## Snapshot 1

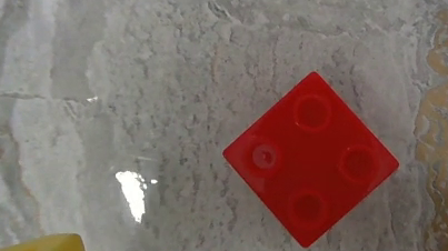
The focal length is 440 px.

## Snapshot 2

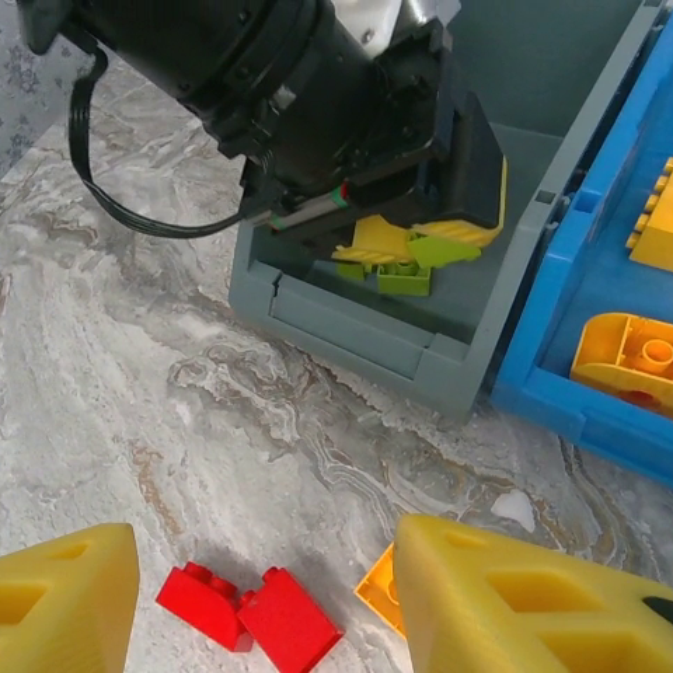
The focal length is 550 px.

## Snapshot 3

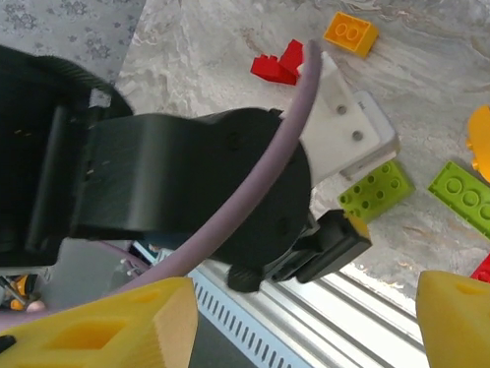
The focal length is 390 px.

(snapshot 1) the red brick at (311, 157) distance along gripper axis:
0.7 inches
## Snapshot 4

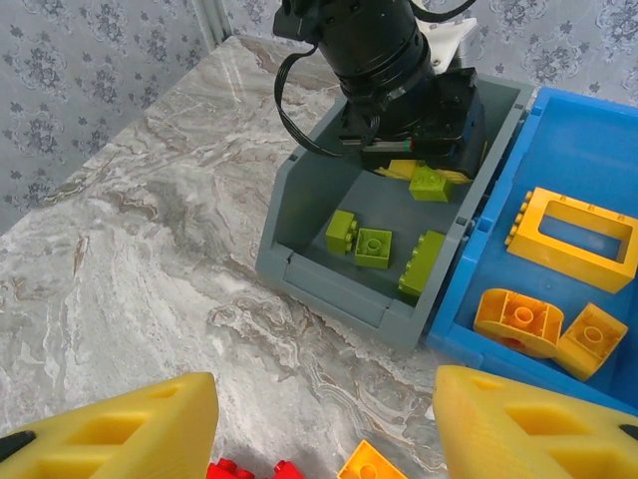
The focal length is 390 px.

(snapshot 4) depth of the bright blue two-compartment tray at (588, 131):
13.5 inches
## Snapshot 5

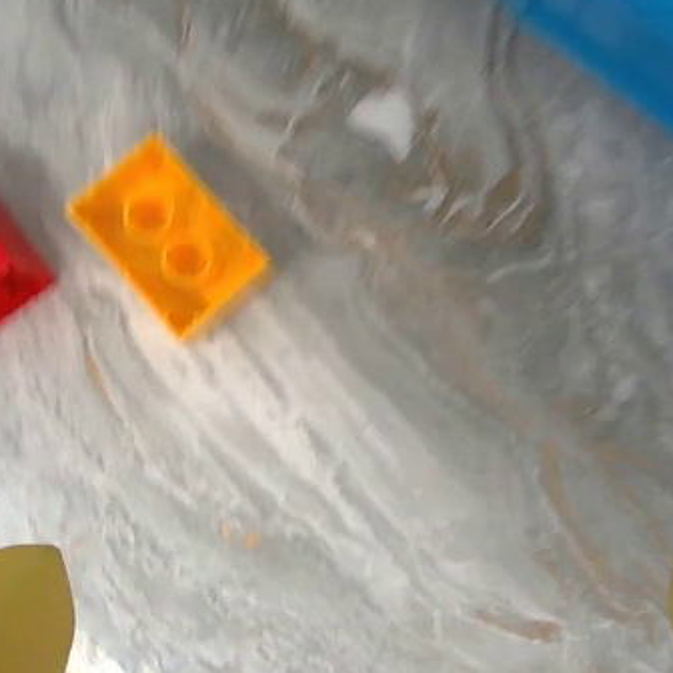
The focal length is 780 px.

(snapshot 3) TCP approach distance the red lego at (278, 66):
13.9 inches
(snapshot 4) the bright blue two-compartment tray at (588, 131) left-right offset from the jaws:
9.4 inches right
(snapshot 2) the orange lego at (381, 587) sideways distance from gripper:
2.3 inches right
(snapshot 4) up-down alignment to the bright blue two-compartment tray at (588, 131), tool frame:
0.5 inches up
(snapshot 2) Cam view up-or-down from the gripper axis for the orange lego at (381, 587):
down
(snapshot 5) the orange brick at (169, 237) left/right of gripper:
left
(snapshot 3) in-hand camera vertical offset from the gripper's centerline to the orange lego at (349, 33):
0.4 inches up
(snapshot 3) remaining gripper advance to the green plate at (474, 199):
7.2 inches
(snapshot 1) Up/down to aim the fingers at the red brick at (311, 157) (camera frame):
up
